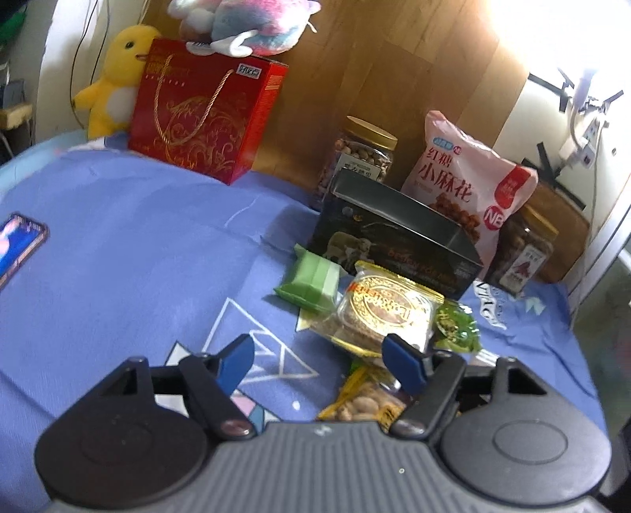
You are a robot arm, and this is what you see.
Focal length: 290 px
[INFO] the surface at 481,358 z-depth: 27cm
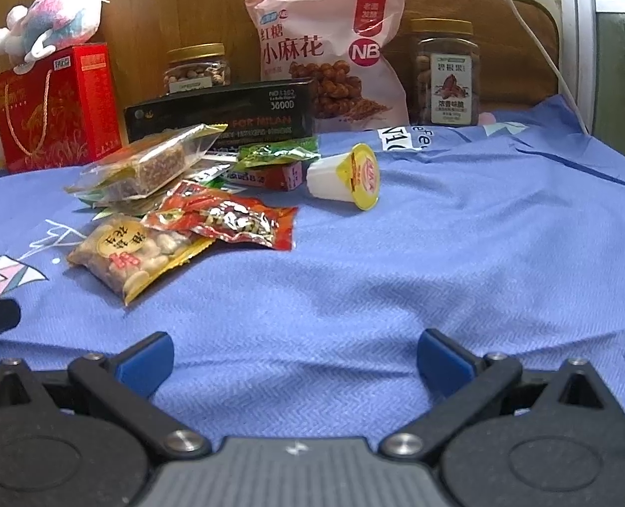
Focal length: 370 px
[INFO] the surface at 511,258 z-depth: 18cm
